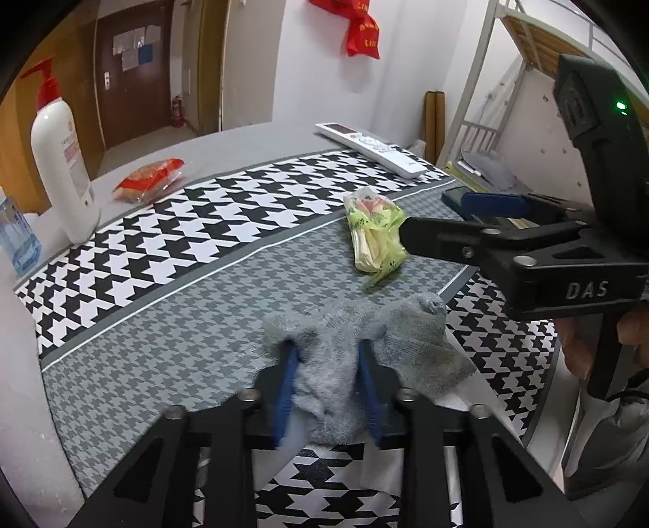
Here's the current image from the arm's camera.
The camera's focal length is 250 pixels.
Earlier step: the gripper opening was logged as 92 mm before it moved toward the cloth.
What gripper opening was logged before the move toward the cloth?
92 mm
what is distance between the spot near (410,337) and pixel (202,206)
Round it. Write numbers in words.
twenty centimetres
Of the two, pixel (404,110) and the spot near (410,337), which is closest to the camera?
the spot near (410,337)
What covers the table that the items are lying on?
A black, white and grey houndstooth-patterned cloth.
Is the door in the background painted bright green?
No, it is brown.
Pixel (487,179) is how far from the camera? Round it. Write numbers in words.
one hundred nine centimetres
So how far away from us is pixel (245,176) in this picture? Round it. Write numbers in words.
twenty-four centimetres
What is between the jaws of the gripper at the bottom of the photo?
A crumpled grey cloth is between the gripper's jaws.
